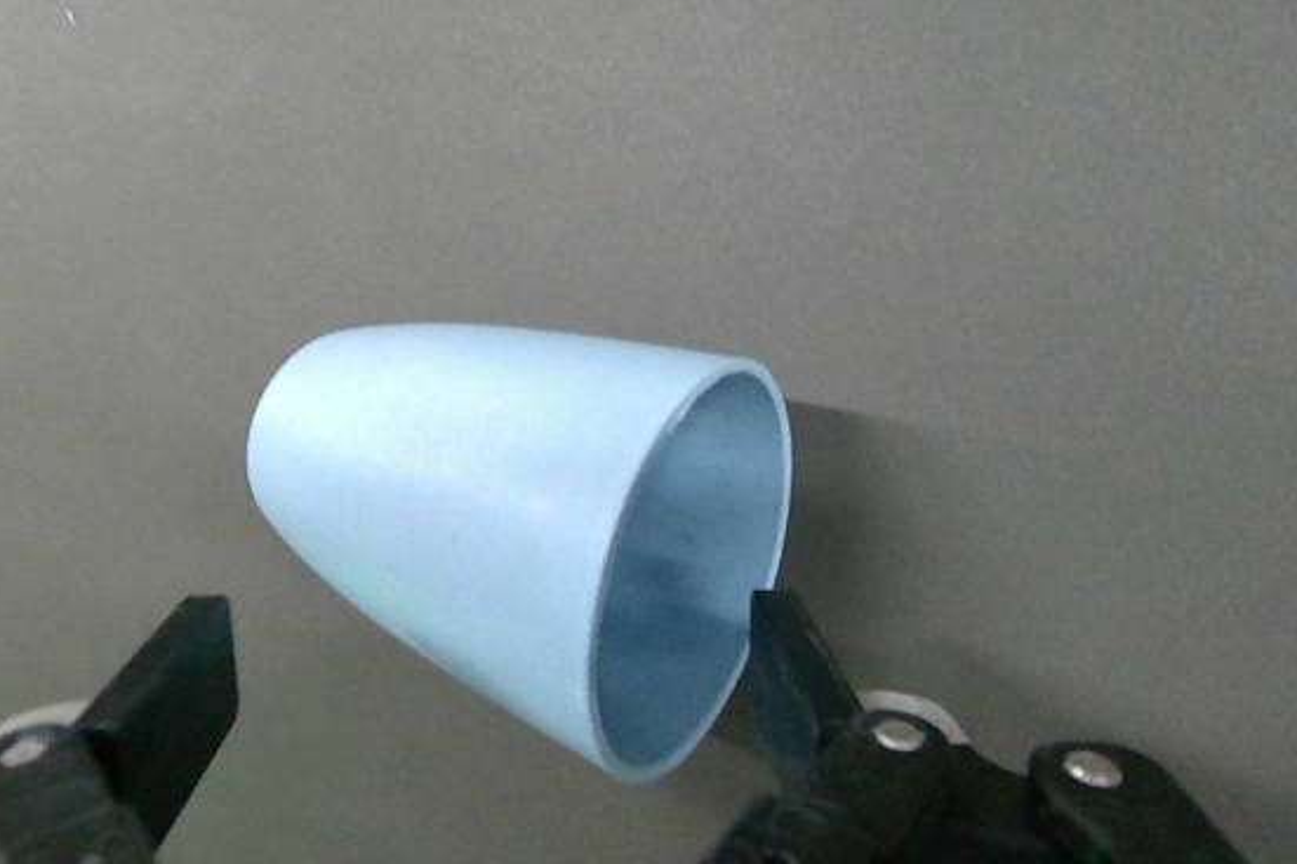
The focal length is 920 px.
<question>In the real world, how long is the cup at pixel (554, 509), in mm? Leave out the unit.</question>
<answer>110</answer>
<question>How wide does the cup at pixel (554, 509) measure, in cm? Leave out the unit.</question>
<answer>6.8</answer>
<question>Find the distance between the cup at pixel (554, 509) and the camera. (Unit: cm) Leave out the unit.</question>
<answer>14.6</answer>
